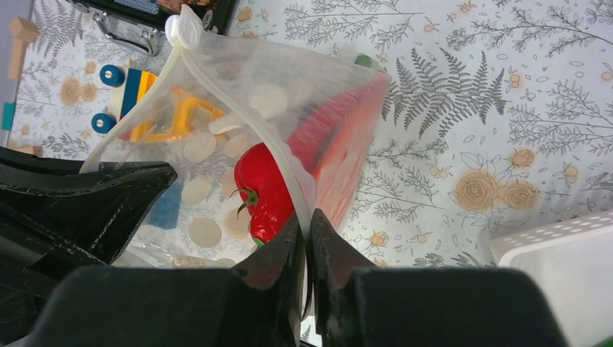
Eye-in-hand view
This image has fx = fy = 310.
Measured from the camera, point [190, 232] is 43.7cm away.
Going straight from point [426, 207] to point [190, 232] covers 31.4cm.
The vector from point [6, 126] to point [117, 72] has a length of 32.4cm.
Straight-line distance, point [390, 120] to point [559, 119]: 16.7cm.
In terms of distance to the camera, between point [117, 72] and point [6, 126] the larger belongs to point [6, 126].
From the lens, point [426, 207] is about 34.9cm away.
